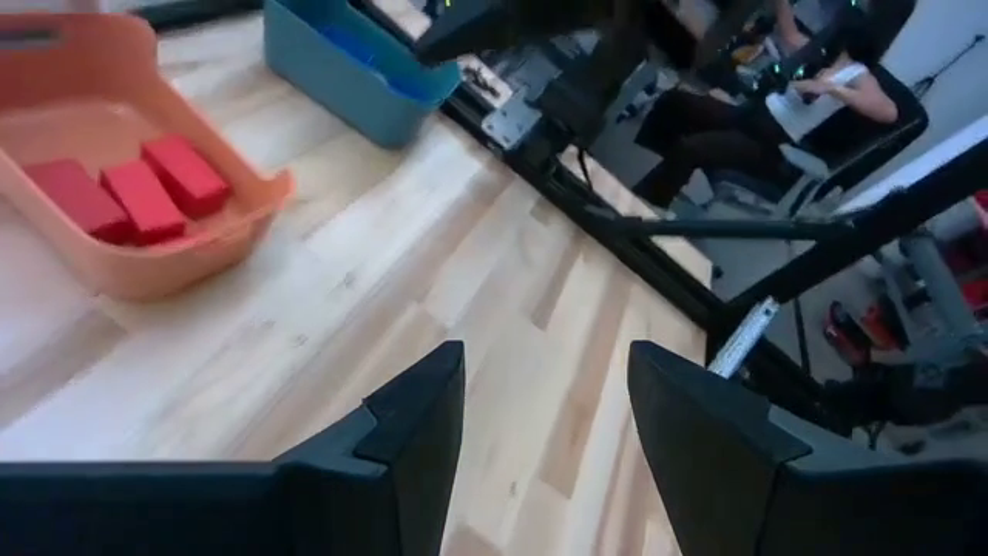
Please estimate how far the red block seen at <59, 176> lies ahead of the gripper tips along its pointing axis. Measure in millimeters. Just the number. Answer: 239
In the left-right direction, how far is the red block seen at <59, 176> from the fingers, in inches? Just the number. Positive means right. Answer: -12.1
